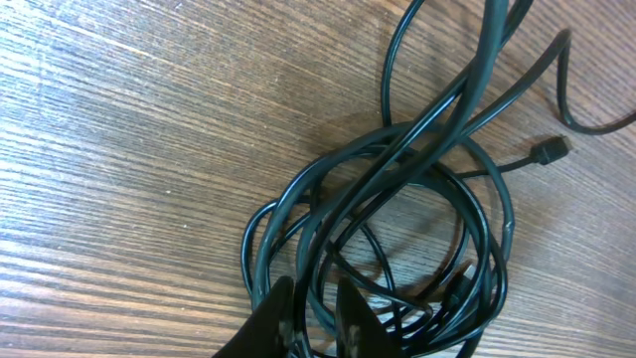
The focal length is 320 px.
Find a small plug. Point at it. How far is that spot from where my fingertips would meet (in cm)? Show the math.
Where the fingertips would meet: at (315, 294), depth ~ 9.5 cm
Small plug: at (553, 148), depth ~ 16.1 cm
Ahead = object depth - fingertip depth = 16.1 - 9.5 = 6.6 cm
Right of the fingertips ~ 12.0 cm
Down from the fingertips ~ -4.9 cm
Straight-line distance = sqrt(ahead**2 + right**2 + down**2) = sqrt(6.6**2 + 12.0**2 + (-4.9)**2) = 14.5 cm
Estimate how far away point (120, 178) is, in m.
0.113
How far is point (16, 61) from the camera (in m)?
0.094
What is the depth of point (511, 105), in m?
0.149
